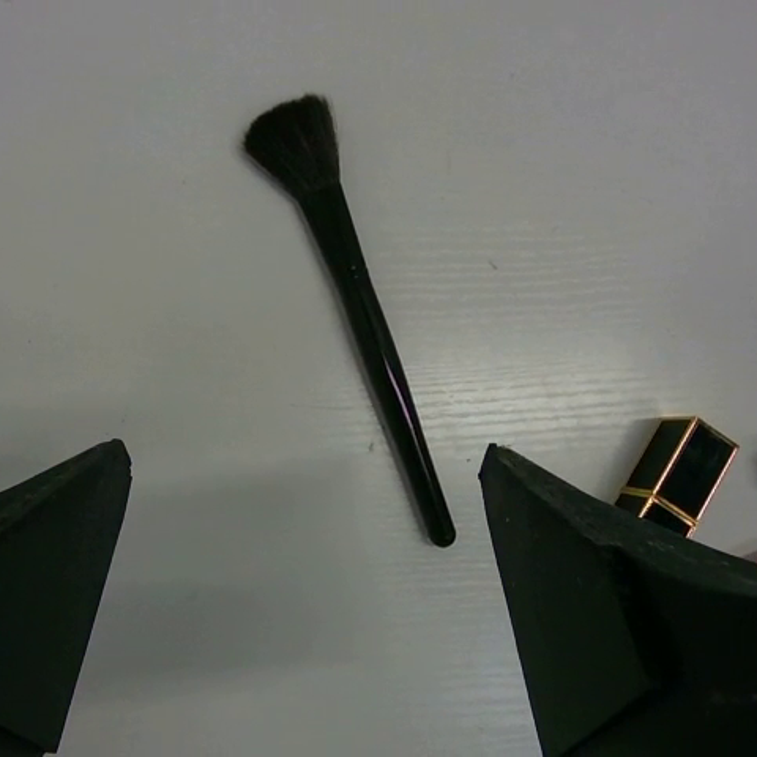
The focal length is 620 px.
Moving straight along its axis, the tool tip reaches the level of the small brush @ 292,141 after 0.151 m.
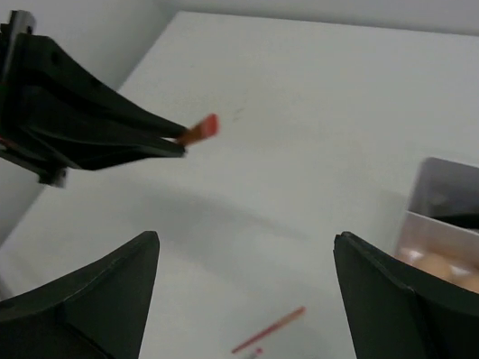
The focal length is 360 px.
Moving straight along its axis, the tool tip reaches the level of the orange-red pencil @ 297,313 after 0.081 m.
